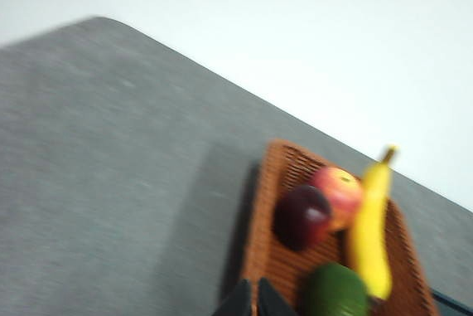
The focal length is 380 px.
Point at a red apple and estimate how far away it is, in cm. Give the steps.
Pixel: (340, 192)
Edge pixels: (329, 168), (351, 220)
Size in the image = √((351 − 329)² + (220 − 168)²) = 56 px
Real size ≈ 6.6 cm
Distance from the camera = focal length × real size ÷ size in the image = 380 × 6.6 ÷ 56 = 44.8 cm
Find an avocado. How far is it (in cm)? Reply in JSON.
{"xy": [337, 303], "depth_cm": 30.2}
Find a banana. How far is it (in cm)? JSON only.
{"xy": [369, 231], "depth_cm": 42.0}
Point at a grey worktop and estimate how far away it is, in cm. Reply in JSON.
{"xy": [92, 231], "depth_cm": 30.3}
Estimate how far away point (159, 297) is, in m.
0.289
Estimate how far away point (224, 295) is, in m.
0.321
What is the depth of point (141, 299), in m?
0.280
